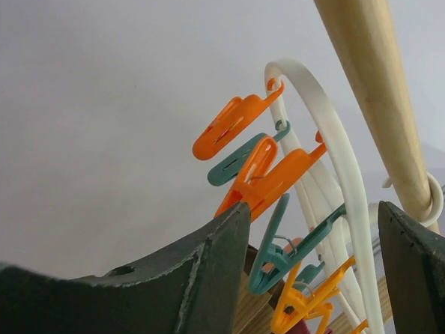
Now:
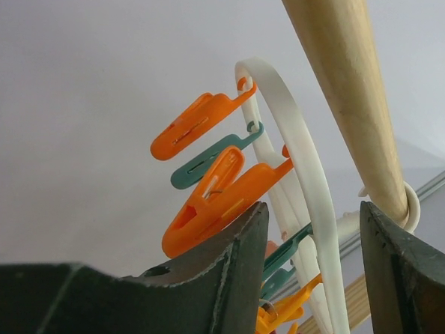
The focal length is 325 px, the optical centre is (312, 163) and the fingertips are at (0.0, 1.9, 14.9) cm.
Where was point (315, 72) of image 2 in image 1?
[342, 63]
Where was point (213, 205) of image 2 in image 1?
[257, 188]
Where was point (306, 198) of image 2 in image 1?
[339, 179]
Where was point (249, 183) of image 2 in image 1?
[287, 168]
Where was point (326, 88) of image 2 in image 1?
[353, 78]
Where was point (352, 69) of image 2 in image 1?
[377, 58]
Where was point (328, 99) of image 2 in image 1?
[354, 89]
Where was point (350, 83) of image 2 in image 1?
[375, 72]
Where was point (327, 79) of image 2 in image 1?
[354, 68]
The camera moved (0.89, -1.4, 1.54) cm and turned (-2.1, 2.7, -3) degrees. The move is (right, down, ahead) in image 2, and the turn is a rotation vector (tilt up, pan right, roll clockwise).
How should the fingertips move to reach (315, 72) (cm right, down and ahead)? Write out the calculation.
Same point in image 1: (342, 63)
Lens distortion: small
Corrected for the turn = (342, 63) rotated by (2.1, -2.7, 3) degrees = (332, 52)
Disparity in y = 52 - 72 = -20 px
Pixels from centre = 52 - 163 = -111 px
Depth = (focal length * move down - pixels from centre * move ahead) / disparity = (325 * (-1.4) - (-111) * 1.54) / (-20) = (-455 - (-170.94)) / (-20) = -284.06 / (-20) = 14.2 cm
Right of the camera = (x - centre x) * depth / focal length = (315 - 312) * 14.2 / 325 = 0.1 cm
Down from the camera = (y - centre y) * depth / focal length = (72 - 163) * 14.2 / 325 = -4.0 cm
Offset = (right, down, depth) - fingertips = (0.1, -4.0, 14.2) - (0.0, 1.9, 14.9) = (0.1, -5.9, -0.7) cm
If I closed now, would that point be between the fingertips? no
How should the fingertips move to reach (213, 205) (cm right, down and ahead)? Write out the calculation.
Same point in image 1: (257, 188)
Lens distortion: small
Corrected for the turn = (257, 188) rotated by (2.1, -2.7, 3) degrees = (240, 173)
Disparity in y = 173 - 205 = -32 px
Pixels from centre = 173 - 163 = 10 px
Depth = (focal length * move down - pixels from centre * move ahead) / disparity = (325 * (-1.4) - 10 * 1.54) / (-32) = (-455 - 15.4) / (-32) = -470.4 / (-32) = 14.7 cm
Right of the camera = (x - centre x) * depth / focal length = (213 - 312) * 14.7 / 325 = -4.5 cm
Down from the camera = (y - centre y) * depth / focal length = (205 - 163) * 14.7 / 325 = 1.9 cm
Offset = (right, down, depth) - fingertips = (-4.5, 1.9, 14.7) - (0.0, 1.9, 14.9) = (-4.5, 0.0, -0.2) cm
If I closed now, would that point be between the fingertips? maybe
